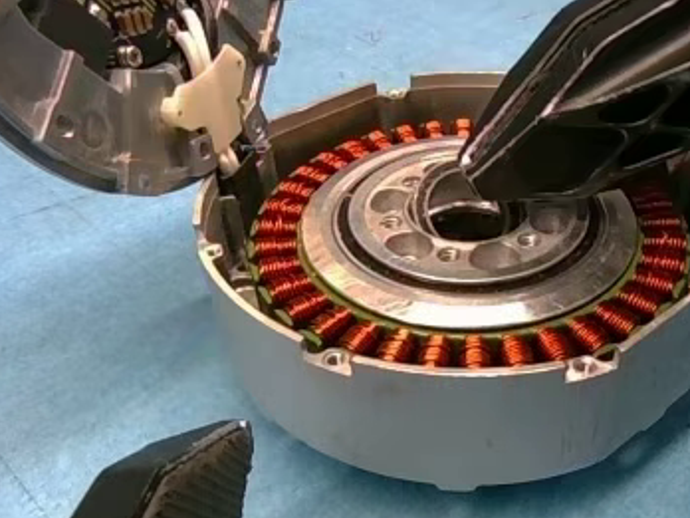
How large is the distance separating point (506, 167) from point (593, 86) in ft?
0.057

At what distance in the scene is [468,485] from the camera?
11.0cm

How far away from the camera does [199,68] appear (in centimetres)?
13.5

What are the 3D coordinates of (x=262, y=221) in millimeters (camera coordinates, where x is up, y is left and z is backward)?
(6, 14, -141)

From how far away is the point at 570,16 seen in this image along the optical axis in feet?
0.400

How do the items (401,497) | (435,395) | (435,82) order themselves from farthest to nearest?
(435,82)
(401,497)
(435,395)

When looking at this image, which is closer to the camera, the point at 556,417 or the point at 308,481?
the point at 556,417

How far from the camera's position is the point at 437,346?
0.368 ft

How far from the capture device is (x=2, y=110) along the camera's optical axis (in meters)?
0.100

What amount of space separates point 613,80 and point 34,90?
7.7 centimetres

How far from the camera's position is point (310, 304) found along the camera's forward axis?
12.1 cm

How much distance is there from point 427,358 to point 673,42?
0.056 m

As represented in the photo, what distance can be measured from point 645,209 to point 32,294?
12.5 centimetres

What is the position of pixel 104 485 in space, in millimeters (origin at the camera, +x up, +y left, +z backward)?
(-23, 24, -79)

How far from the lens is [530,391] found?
98 millimetres

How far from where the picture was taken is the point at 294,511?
0.400 ft

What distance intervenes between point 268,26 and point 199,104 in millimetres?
29

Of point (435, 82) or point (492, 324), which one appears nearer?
point (492, 324)

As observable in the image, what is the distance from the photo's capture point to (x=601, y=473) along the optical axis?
12.3cm

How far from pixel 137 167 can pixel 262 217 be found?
2.8cm

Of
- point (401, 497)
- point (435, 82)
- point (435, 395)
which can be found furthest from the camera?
point (435, 82)

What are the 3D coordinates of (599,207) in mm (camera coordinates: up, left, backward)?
(9, -44, -131)

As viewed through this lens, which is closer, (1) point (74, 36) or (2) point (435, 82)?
(1) point (74, 36)
